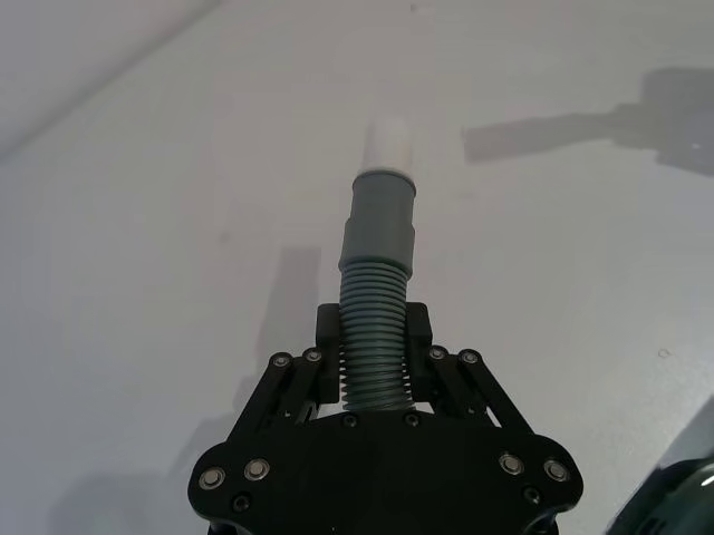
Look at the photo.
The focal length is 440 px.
Which is farther out, the spot at pixel (328,159) or the spot at pixel (102,383)?
=> The spot at pixel (328,159).
What depth would a depth sensor at the camera report for the spot at pixel (518,109), in meters?
=> 0.277 metres.
If you stretched a string from the spot at pixel (518,109) straight to the spot at pixel (678,348), how long would it be, in meters?
=> 0.163 metres.
Tell me the distance between the spot at pixel (328,159) and the spot at pixel (386,167). Measure in meters.
=> 0.116 metres.
